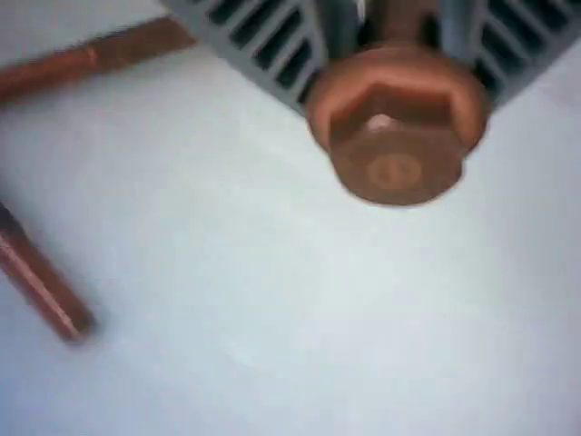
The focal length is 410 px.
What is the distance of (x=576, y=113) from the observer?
0.641 ft

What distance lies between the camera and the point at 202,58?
8.26 inches

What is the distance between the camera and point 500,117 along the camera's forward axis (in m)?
0.201

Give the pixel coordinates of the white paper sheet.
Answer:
(300, 318)

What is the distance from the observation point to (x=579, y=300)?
0.227 metres

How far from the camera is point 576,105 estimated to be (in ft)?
0.636

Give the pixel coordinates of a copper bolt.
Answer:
[395,127]
